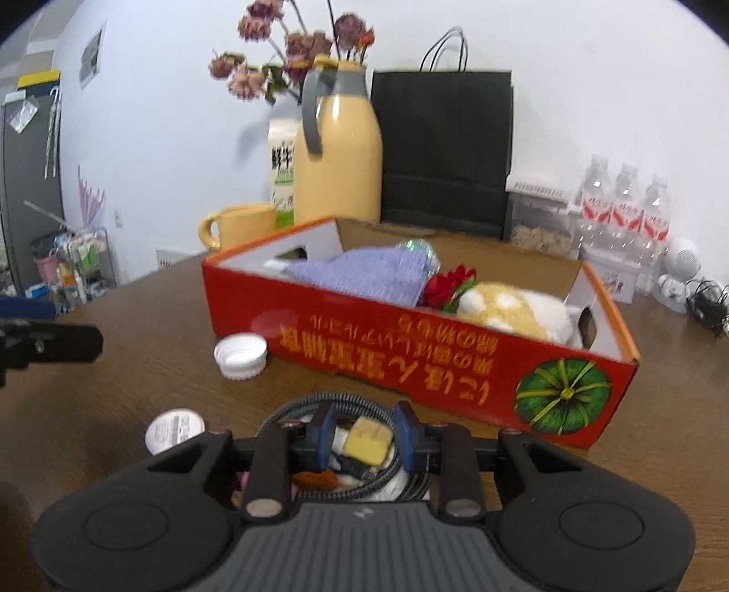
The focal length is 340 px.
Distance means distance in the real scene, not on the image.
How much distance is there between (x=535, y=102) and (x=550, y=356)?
56.4 centimetres

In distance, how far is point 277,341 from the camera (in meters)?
0.26

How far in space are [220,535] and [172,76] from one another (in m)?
1.32

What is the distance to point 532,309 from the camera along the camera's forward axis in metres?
0.25

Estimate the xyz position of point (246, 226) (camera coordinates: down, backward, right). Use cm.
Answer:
(-15.0, -45.9, -17.4)

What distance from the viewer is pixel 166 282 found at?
415mm

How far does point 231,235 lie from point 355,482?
430mm

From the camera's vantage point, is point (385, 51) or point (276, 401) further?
point (385, 51)

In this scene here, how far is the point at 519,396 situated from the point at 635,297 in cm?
47.3

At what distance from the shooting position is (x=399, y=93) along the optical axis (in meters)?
0.48

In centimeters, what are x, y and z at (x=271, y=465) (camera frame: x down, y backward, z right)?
(3.1, -7.1, -2.1)

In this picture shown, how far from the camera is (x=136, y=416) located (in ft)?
0.63

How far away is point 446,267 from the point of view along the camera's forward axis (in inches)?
15.82

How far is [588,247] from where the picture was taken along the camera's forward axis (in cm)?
45.4

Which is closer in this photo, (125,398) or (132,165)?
(125,398)

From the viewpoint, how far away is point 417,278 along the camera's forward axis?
1.000ft

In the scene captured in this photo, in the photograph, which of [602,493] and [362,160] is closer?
[602,493]

